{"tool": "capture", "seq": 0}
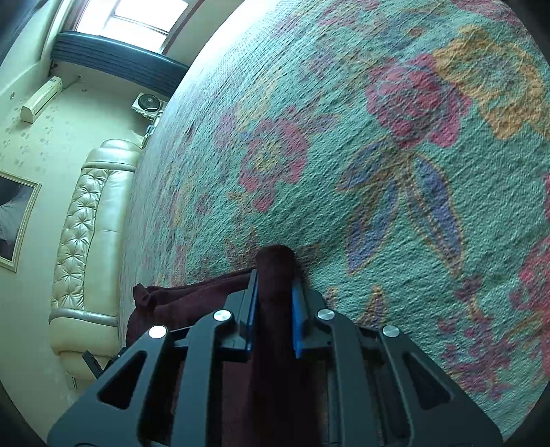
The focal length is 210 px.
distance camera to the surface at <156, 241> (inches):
15
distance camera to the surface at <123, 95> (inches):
86
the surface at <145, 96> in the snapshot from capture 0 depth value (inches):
85
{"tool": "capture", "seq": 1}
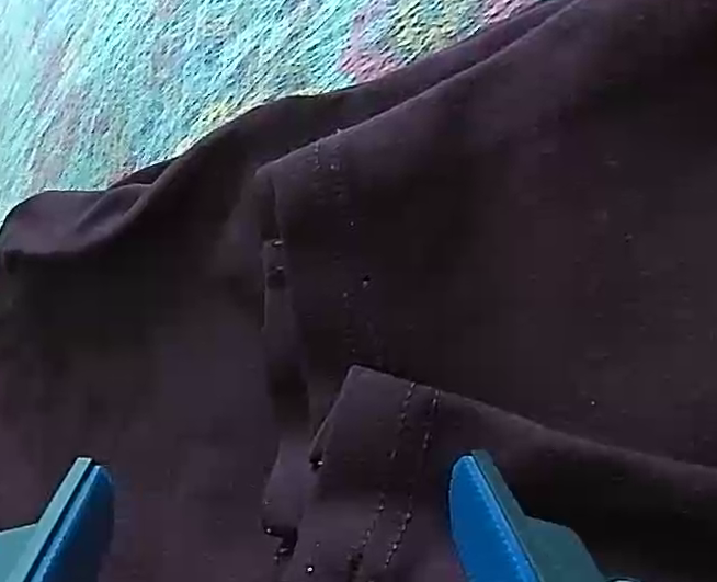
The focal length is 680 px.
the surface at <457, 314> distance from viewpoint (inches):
5
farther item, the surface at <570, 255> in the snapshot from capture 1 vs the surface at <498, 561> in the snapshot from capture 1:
surface at <570, 255> in the snapshot from capture 1
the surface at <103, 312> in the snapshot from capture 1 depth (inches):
9
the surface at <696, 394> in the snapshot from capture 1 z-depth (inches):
4
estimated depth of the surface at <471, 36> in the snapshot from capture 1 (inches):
7
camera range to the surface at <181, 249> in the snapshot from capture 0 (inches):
10
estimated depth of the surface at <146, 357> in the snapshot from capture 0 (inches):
2
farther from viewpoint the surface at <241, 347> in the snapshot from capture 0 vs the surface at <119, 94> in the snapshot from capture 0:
surface at <119, 94> in the snapshot from capture 0
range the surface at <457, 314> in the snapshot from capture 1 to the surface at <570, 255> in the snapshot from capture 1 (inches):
1
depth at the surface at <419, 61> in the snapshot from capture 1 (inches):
7
